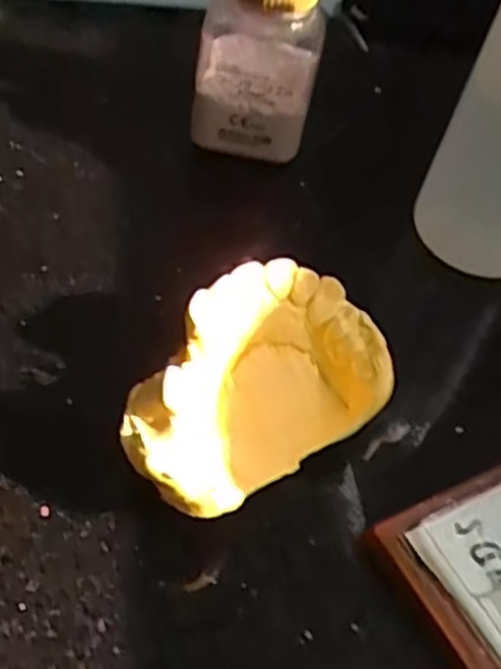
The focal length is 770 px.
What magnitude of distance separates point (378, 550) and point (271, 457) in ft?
0.114

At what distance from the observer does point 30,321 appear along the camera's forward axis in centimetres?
22.4

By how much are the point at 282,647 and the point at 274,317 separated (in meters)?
0.080

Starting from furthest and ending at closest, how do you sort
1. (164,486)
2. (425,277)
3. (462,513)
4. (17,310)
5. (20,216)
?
(425,277)
(20,216)
(17,310)
(462,513)
(164,486)

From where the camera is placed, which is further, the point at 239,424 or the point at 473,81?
the point at 473,81

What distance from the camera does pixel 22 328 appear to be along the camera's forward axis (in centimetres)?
22.1

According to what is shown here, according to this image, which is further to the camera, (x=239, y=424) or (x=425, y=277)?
(x=425, y=277)

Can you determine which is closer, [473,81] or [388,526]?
[388,526]

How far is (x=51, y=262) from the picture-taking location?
238 millimetres

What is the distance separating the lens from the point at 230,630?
175mm

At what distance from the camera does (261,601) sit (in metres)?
0.182

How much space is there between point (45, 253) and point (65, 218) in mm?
20

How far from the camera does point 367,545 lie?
0.628ft

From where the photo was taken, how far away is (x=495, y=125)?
231mm

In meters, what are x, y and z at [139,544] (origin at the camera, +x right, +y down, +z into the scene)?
(-0.027, 0.050, 0.184)

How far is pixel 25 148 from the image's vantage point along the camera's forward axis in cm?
26.9

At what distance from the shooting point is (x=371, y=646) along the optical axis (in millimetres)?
178

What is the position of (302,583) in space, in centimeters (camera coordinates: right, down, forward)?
(1.3, 6.0, 18.7)

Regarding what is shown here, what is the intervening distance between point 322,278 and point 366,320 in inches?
0.64

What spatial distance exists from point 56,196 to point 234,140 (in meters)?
0.067

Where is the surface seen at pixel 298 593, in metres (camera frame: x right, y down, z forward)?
(0.011, 0.062, 0.185)

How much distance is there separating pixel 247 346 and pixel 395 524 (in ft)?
0.190

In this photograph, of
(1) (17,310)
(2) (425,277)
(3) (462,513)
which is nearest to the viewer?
(3) (462,513)
